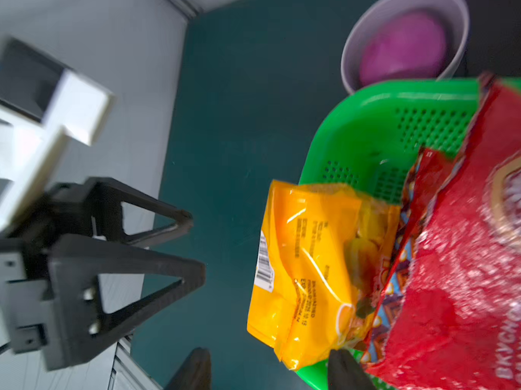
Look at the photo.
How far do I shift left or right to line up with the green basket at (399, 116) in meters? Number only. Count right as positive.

0.125

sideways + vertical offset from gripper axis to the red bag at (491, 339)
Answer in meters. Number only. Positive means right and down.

0.153, 0.057

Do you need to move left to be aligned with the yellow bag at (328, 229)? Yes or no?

No

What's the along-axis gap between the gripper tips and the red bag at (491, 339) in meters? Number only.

0.059

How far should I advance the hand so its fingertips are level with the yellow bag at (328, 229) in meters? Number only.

0.102

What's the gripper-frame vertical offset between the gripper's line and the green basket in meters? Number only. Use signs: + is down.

-0.061

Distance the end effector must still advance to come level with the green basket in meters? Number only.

0.191

